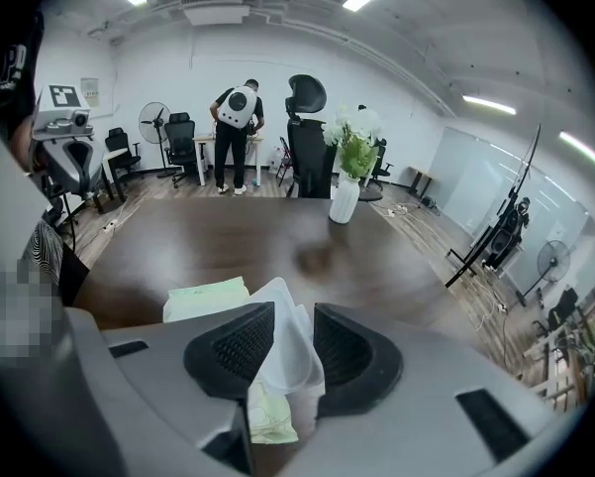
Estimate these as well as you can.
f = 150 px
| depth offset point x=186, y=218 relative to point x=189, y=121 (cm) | -143.3 |
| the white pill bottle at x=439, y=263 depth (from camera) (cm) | Not in this picture. |
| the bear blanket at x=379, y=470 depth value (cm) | Can't see any bear blanket. |
